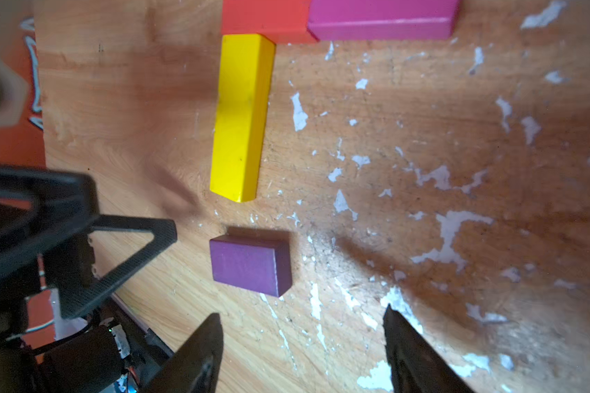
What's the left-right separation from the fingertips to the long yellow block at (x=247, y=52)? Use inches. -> Left by 1.3 inches.
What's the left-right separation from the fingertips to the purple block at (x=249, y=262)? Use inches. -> Left by 1.4 inches.
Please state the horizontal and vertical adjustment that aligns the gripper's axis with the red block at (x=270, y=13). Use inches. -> Left by 0.7 inches / up by 4.4 inches.
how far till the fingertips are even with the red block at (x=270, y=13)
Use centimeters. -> 8.3 centimeters.
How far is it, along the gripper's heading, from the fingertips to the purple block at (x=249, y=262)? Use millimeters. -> 51 millimeters.
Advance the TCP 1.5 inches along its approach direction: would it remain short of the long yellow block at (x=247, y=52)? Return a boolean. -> True
